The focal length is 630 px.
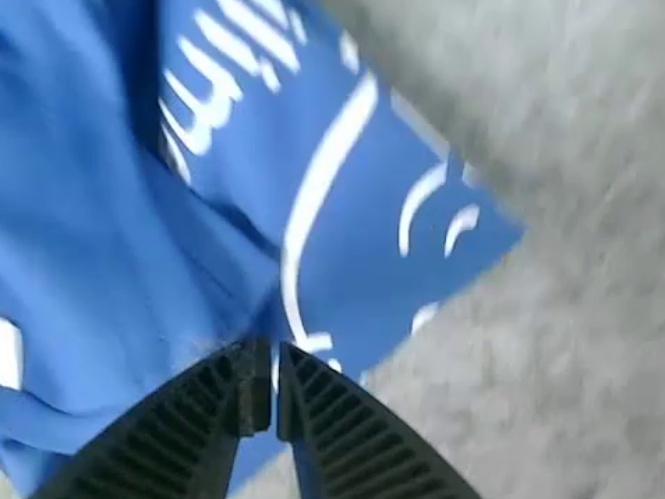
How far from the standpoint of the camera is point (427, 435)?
207 mm

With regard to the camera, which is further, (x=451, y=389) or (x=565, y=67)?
(x=451, y=389)

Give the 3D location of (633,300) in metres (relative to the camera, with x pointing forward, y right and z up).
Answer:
(0.190, 0.089, -0.015)

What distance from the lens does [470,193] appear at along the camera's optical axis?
0.17m

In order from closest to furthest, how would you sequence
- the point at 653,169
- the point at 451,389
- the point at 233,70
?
the point at 233,70
the point at 653,169
the point at 451,389

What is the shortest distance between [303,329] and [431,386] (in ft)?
0.17

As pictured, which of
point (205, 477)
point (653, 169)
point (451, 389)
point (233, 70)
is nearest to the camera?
point (205, 477)

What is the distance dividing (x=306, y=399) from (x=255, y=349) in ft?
0.06

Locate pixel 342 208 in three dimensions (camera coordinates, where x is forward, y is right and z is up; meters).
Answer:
(0.166, 0.003, 0.011)

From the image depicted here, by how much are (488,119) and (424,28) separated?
2.9 centimetres

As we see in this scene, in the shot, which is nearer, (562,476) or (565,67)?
(565,67)

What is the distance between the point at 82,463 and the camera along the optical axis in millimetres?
88

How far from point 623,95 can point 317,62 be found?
0.267ft

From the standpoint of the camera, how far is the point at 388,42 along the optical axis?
0.16m

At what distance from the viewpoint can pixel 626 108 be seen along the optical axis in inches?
6.63

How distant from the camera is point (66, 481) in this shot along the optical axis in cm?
8.5

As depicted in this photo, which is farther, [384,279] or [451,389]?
[451,389]

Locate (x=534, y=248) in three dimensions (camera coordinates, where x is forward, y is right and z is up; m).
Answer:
(0.182, 0.058, 0.000)

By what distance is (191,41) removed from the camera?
0.15 meters

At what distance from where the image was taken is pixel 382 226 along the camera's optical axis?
6.61 inches

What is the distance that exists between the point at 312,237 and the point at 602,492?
0.14 metres

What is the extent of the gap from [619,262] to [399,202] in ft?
0.23

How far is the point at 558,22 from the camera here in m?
0.16
